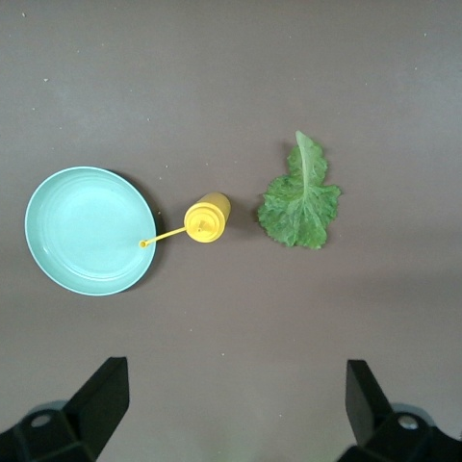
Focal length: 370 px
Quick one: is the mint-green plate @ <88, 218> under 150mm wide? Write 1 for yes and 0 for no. 0
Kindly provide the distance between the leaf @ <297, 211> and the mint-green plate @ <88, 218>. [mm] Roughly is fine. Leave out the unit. 322
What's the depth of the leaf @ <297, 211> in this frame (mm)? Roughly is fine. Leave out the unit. 551
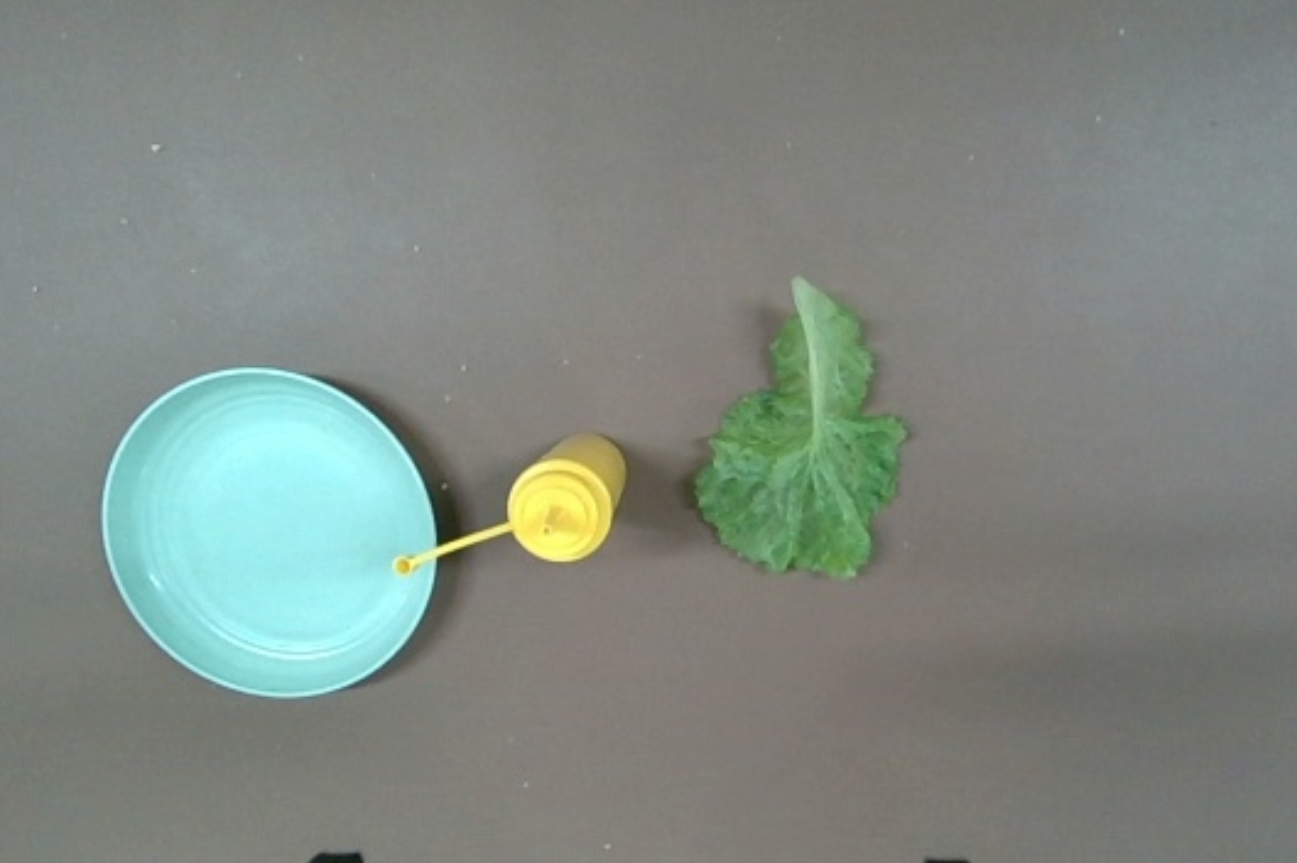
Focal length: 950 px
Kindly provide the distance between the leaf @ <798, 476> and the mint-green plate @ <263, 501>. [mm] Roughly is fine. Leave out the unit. 322
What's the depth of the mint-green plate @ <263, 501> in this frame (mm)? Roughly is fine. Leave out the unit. 572
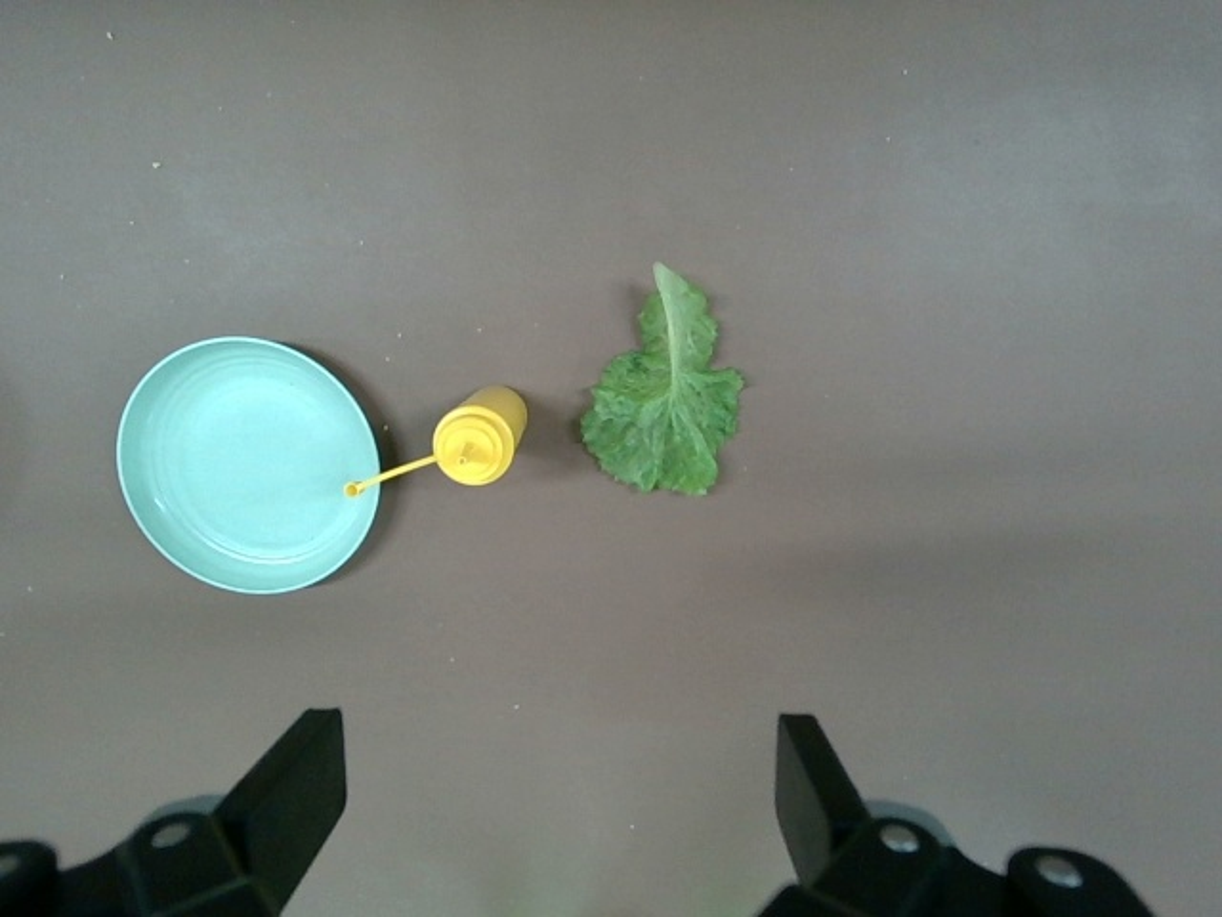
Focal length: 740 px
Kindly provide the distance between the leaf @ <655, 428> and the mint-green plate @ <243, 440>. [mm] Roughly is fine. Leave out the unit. 319
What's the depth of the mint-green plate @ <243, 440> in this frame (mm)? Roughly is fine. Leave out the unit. 570
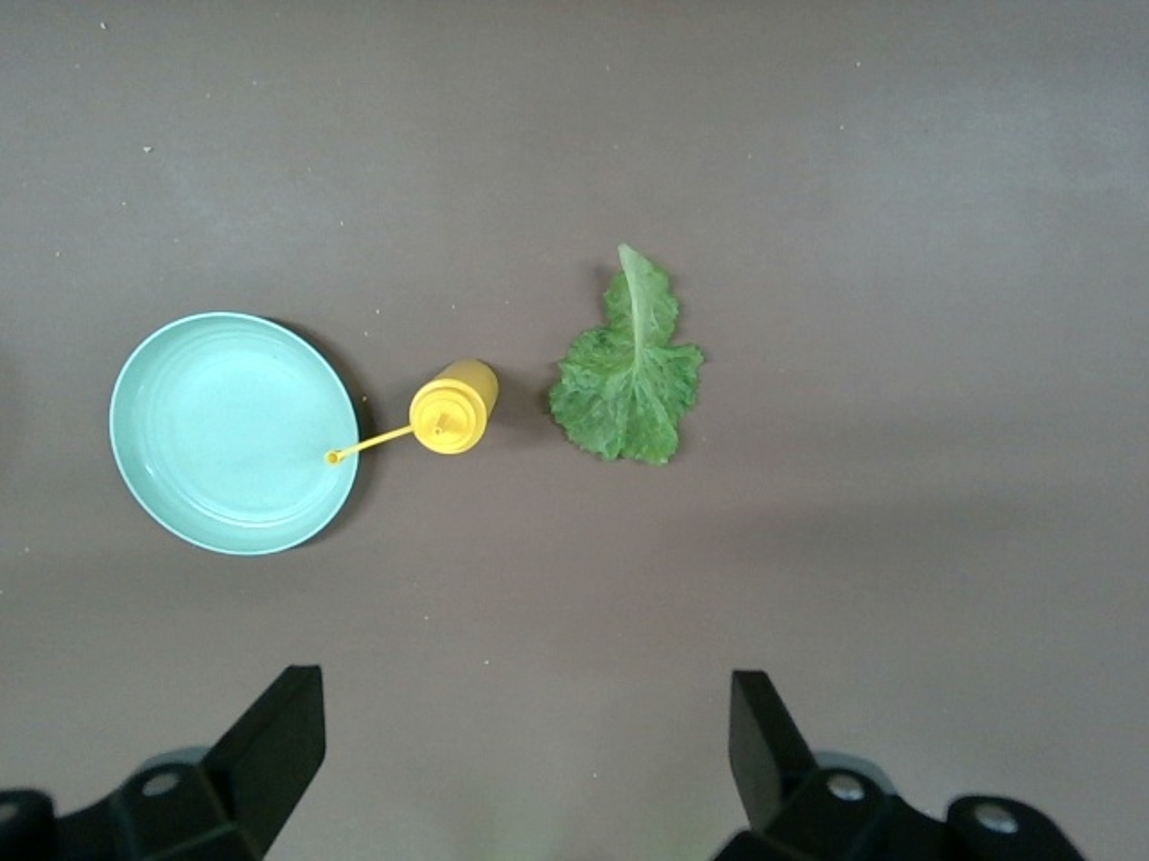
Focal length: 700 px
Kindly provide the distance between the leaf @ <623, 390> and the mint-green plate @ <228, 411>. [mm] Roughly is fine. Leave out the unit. 323
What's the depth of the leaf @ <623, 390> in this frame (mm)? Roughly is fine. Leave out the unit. 549
